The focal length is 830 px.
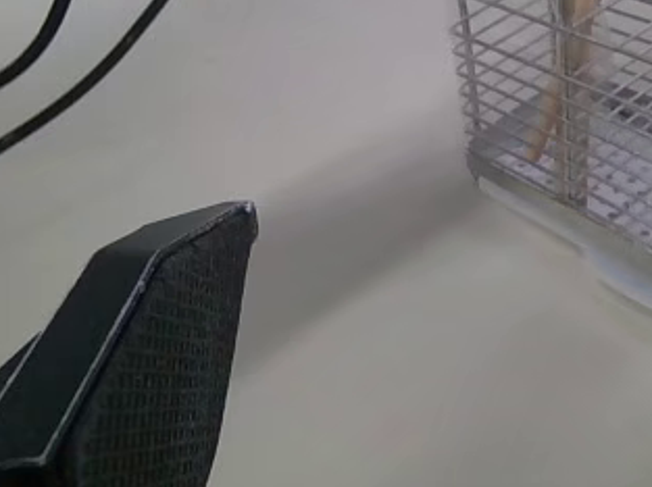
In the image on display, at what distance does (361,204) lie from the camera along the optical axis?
0.390 meters

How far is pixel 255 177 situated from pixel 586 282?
0.177m

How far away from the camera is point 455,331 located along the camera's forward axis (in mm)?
322

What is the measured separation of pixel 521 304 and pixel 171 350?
26.3 cm

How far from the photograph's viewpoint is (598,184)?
0.340 meters

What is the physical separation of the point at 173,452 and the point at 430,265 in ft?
0.922

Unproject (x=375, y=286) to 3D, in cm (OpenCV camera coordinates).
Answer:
(2.2, 1.8, 35.0)

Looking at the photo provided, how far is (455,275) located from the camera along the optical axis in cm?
34.4

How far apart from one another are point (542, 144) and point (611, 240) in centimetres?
6.6

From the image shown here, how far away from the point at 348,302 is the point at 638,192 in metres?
0.131

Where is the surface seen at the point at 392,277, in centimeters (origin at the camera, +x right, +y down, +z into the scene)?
(2.9, 1.4, 35.1)

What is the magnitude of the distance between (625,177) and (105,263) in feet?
0.996

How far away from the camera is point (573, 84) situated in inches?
11.45

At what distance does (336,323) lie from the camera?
0.339 m

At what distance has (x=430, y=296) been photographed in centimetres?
33.9

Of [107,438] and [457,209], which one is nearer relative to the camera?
[107,438]

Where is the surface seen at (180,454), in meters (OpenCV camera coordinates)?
(-0.013, 0.019, 0.079)

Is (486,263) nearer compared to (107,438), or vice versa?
(107,438)

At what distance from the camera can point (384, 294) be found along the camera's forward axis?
34.6 centimetres

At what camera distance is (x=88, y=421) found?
0.209 ft
